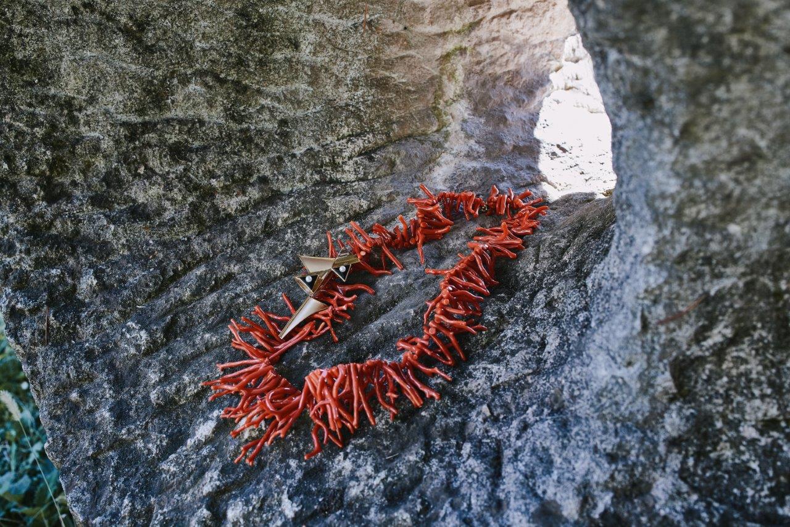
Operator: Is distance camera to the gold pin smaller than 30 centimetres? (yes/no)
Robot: No
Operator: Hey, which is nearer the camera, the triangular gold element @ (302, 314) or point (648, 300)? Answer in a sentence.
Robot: In this photo, of the triangular gold element @ (302, 314) and point (648, 300), the one closer to the camera is point (648, 300).
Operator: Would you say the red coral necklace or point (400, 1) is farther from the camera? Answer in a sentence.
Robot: Between the red coral necklace and point (400, 1), the object deeper in the scene is point (400, 1).
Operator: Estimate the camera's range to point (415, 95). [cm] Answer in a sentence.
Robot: Point (415, 95) has a depth from the camera of 60.0 centimetres.
